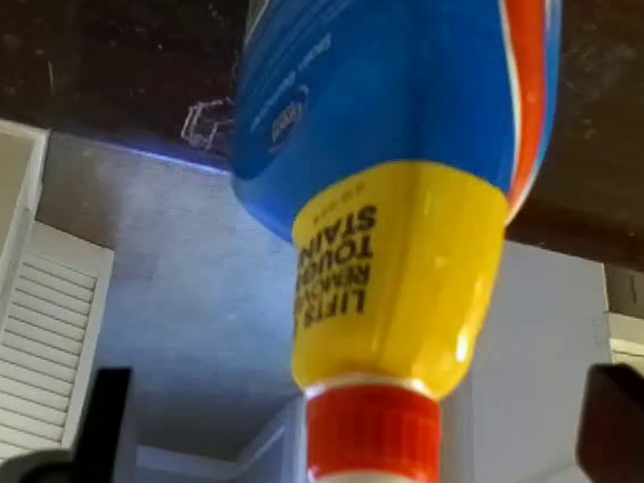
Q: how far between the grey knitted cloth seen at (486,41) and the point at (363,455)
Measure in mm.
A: I'd need a view that shows the grey knitted cloth, and this one doesn't.
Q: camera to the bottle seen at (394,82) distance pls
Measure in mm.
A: 242 millimetres.
